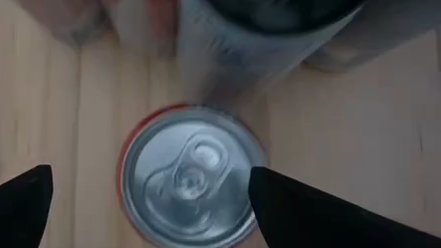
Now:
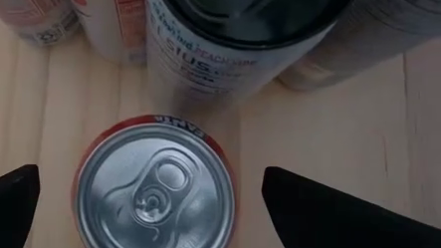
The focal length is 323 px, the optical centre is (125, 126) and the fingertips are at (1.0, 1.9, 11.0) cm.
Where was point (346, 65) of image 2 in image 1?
[374, 44]
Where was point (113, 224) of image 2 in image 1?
[157, 202]
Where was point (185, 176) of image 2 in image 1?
[219, 156]
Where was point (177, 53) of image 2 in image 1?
[212, 43]
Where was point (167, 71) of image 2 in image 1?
[201, 60]
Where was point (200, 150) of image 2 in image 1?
[232, 132]
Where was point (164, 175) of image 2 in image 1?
[200, 156]
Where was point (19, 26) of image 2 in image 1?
[52, 27]
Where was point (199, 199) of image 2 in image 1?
[234, 176]
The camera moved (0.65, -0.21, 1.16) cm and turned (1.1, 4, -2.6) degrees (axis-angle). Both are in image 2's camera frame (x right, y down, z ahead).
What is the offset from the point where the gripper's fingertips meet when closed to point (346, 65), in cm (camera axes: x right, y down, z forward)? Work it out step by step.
In image 1: (374, 44)
Lens distortion: small
Without the rotation = (374, 44) rotated by (-1.1, -4, 2.6) degrees = (342, 65)
Disparity in x = 342 - 346 = -4 px, too small to triangulate
Depth by eye ≈ 16.8 cm
Right of the camera ≈ 11.7 cm
Down from the camera ≈ -3.2 cm
From the fingertips = (right, down, depth) - fingertips = (11.7, -3.2, 16.8) - (1.0, 1.9, 11.0) = (10.7, -5.1, 5.8) cm
Would closing now pinch that exact spot? no
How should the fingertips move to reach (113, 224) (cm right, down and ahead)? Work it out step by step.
In image 1: (157, 202)
Lens distortion: small
Without the rotation = (157, 202) rotated by (-1.1, -4, 2.6) degrees = (131, 209)
Disparity in x = 131 - 113 = 18 px
Pixels from centre = 131 - 125 = 6 px
Depth = (focal length · move right - pixels from centre · move ahead) / disparity = (323 · 0.65 - 6 · 1.16) / 18 = (209.95 - 6.96) / 18 = 202.99 / 18 = 11.3 cm
Right of the camera = (x - centre x) · depth / focal length = (113 - 125) · 11.3 / 323 = -0.4 cm
Down from the camera = (y - centre y) · depth / focal length = (224 - 126) · 11.3 / 323 = 3.4 cm
From the fingertips = (right, down, depth) - fingertips = (-0.4, 3.4, 11.3) - (1.0, 1.9, 11.0) = (-1.4, 1.5, 0.3) cm
Would closing now pinch that exact spot? maybe
